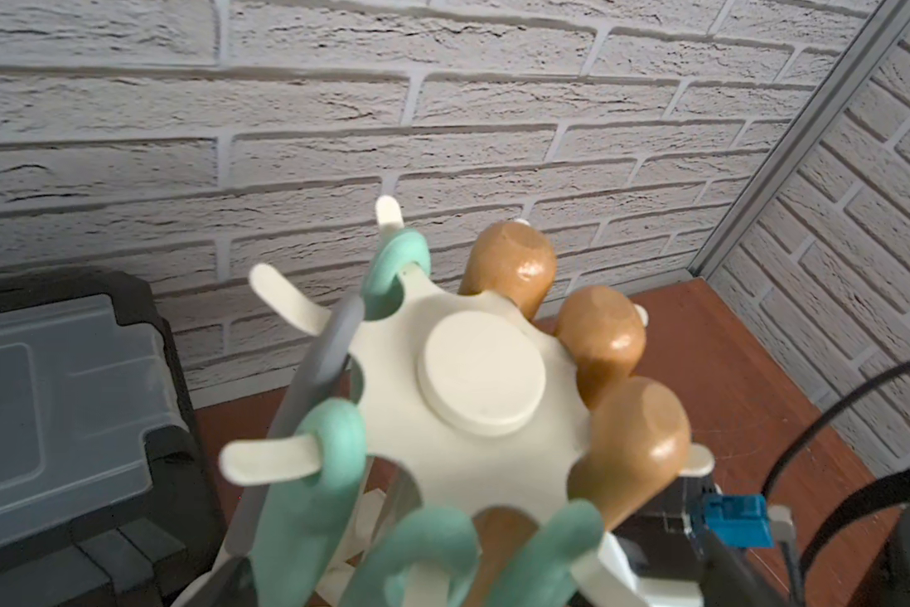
Are the gripper fingertips closer than 3 cm to the handle at (501,245)?

no

